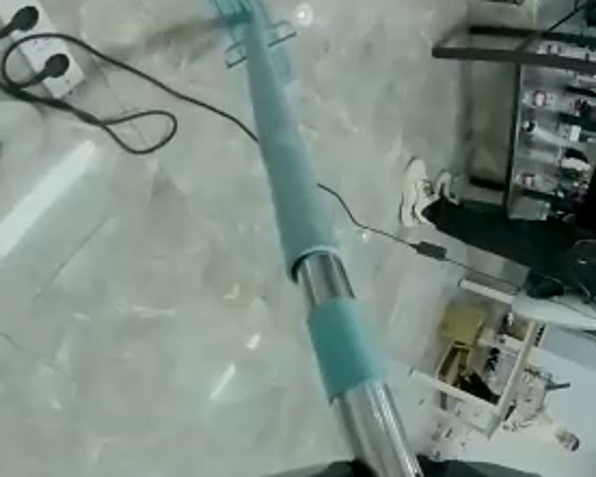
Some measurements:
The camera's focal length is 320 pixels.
Q1. farther from camera: pixel x=590, y=415 than pixel x=432, y=91? Return JSON.
A1. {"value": true}

Q2. For the log: distance between pixel x=465, y=39 and pixel x=590, y=415, in metres? Return JSON.
A2. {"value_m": 5.27}

Q3. Depth ordering question: pixel x=465, y=39 in front of pixel x=152, y=339 relative to the camera? Return JSON.
A3. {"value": false}

Q4. Pixel x=372, y=210 or pixel x=515, y=450: which one is nearer the camera? Return JSON.
A4. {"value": "pixel x=372, y=210"}

Q5. Camera distance of pixel x=515, y=180, in metres? Return JSON.
A5. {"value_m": 1.41}

Q6. So how far is pixel x=372, y=210 from pixel x=432, y=91, in metres? Return JSON.
A6. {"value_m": 0.62}

Q7. Find the real distance, not the image one, between pixel x=515, y=180 and pixel x=515, y=450. Give it in metres. Return JSON.
A7. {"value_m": 4.25}

